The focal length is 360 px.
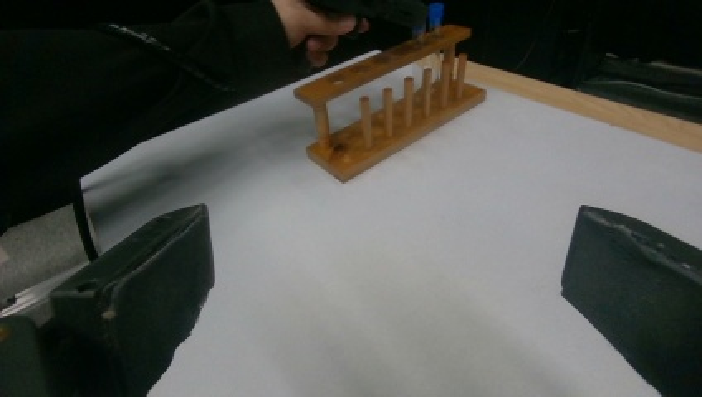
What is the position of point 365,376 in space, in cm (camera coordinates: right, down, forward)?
(1.0, 11.2, 22.6)

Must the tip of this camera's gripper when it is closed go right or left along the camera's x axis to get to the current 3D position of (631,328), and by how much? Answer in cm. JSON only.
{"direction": "right", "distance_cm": 4.8}

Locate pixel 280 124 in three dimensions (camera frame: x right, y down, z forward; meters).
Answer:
(-0.092, -0.099, 0.479)

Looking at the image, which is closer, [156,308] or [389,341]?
[156,308]

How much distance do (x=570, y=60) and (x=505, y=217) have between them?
1.543 m

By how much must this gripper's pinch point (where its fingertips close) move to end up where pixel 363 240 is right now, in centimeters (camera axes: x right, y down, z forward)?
(0.3, 2.8, 19.9)

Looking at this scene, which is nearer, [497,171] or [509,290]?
[509,290]

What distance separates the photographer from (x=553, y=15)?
1.356m

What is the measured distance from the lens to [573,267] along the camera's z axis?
3.38 inches

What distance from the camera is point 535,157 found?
0.372 m

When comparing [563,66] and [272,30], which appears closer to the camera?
[272,30]

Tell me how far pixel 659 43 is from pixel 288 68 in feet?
6.992

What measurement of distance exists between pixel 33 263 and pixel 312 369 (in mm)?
1292

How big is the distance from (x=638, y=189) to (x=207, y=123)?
50.3 cm

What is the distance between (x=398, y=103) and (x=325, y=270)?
0.807 feet

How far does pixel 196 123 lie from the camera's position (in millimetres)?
505

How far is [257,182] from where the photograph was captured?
0.388 m

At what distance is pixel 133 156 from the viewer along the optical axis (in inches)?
17.90

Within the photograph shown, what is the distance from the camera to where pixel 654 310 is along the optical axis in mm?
67

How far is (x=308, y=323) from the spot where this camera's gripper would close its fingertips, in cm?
17.0

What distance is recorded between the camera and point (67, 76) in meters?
0.268

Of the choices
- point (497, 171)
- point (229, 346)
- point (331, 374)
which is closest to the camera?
point (331, 374)

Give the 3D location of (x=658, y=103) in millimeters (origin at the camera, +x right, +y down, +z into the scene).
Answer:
(1328, -414, 1535)

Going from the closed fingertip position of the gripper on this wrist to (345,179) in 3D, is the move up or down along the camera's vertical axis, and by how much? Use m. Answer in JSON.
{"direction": "up", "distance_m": 0.029}

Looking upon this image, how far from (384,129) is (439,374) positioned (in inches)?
10.00

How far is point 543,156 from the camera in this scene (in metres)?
0.374

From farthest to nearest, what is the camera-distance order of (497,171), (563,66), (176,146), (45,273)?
(563,66) → (45,273) → (176,146) → (497,171)
